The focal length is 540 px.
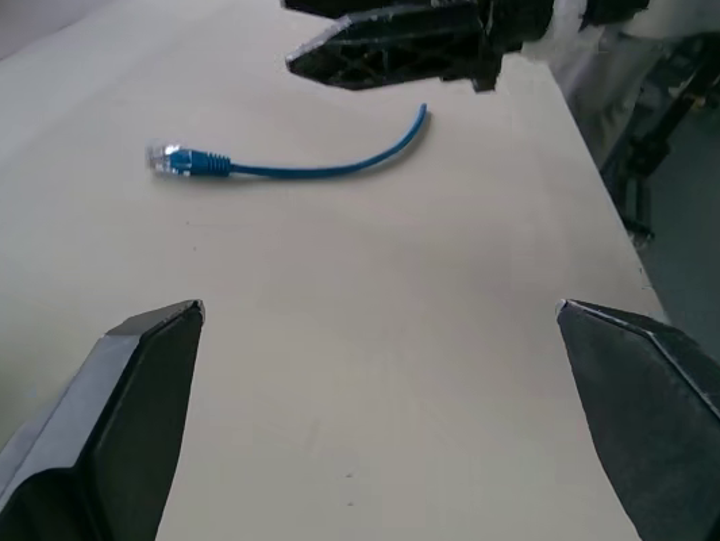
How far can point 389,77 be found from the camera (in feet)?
0.710

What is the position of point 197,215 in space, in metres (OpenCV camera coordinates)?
(-0.074, -0.025, 0.240)

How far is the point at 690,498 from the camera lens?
0.222 ft

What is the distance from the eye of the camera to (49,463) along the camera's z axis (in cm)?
5.6

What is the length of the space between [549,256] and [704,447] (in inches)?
9.53

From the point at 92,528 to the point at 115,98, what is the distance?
0.941ft

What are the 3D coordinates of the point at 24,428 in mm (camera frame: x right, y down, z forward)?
(-40, 19, 61)

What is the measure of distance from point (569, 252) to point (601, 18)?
0.421ft

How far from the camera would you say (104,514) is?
0.060 meters

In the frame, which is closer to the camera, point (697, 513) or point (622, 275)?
point (697, 513)

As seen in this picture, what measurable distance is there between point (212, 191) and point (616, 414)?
21.4 cm

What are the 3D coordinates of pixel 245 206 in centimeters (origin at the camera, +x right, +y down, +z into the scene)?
(-5.5, -3.1, 25.5)

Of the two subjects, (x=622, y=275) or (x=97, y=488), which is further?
(x=622, y=275)

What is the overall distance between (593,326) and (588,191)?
1.016 ft

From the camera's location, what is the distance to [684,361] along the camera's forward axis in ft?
0.244

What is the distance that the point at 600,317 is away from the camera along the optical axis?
0.093 m

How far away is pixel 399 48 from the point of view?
0.671 ft

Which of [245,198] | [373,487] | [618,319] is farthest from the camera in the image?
[245,198]

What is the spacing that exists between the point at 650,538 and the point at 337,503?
99 mm

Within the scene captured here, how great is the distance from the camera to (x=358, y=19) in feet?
0.661

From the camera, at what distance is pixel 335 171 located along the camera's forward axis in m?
0.296

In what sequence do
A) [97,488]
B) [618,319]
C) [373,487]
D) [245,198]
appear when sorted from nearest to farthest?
[97,488], [618,319], [373,487], [245,198]
